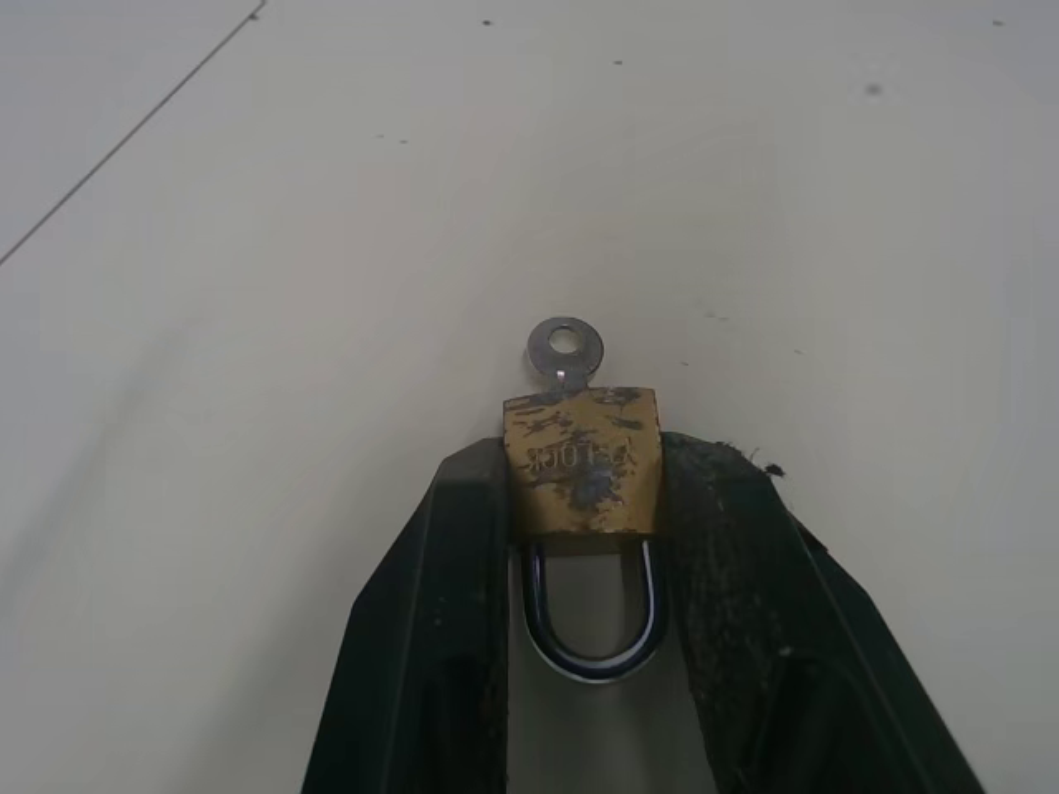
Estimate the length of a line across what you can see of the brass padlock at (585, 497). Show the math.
Physical size ≈ 5.3 cm
Edge pixels: (574, 318), (598, 681)
Apparent size = √((598 − 574)² + (681 − 318)²) = 364 px
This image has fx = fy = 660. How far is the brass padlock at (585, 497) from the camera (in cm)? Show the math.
Depth = focal length × physical size ÷ apparent size = 660 × 5.3 ÷ 364 = 9.6 cm
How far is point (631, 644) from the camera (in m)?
0.087
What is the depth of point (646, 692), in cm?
8.6
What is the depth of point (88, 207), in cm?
13.6
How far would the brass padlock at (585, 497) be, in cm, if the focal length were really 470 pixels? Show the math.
Depth = focal length × physical size ÷ apparent size = 470 × 5.3 ÷ 364 = 6.8 cm
